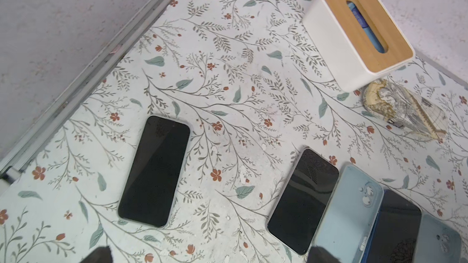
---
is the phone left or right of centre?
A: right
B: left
B
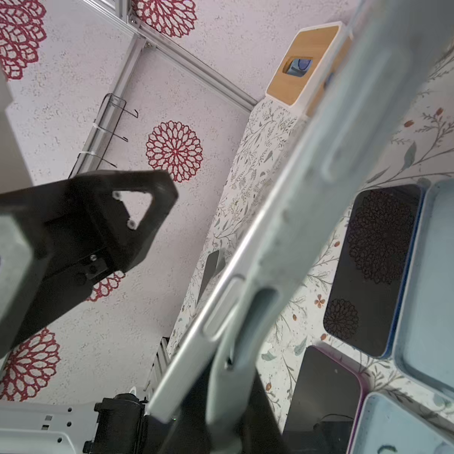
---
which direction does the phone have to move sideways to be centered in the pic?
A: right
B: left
B
